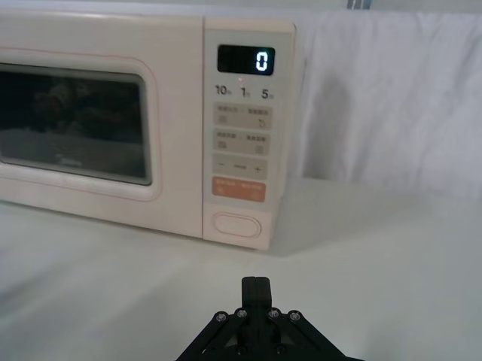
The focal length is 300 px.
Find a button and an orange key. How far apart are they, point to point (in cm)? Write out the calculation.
Button: pixel (236, 224), depth ~ 34.0 cm
Orange key: pixel (238, 188), depth ~ 31.9 cm
Difference across the image ~ 4.2 cm
Depth difference = 34.0 - 31.9 = 2.1 cm
Distance = sqrt(difference across the image**2 + depth difference**2) = sqrt(4.2**2 + 2.1**2) = 4.7 cm
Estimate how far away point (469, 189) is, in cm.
60.7
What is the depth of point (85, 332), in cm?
25.4
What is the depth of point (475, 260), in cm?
37.6
